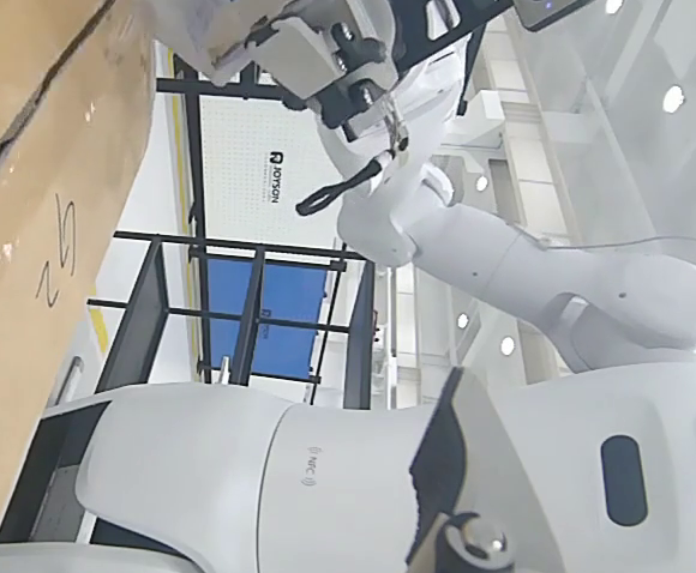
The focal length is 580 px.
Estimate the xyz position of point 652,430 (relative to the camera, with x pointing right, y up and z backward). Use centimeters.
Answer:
(21.0, -10.3, -46.5)

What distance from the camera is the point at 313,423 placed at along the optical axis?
0.553 metres

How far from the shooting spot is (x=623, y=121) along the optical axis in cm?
524.1

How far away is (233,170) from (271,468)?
3.400 metres

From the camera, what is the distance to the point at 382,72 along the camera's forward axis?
296 millimetres

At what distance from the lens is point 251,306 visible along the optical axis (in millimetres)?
1767

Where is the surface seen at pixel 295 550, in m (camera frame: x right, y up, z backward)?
(-0.039, -0.224, -0.479)

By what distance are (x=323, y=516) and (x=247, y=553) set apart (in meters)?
0.074

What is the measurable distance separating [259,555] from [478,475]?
1.432ft

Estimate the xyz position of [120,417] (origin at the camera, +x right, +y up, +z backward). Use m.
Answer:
(-0.233, -0.137, -0.566)

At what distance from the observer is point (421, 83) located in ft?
1.331

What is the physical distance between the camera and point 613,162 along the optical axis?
16.421 feet

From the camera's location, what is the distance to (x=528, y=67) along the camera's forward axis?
5.850 meters

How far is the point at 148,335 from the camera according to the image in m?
1.799

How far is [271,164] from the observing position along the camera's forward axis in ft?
12.132
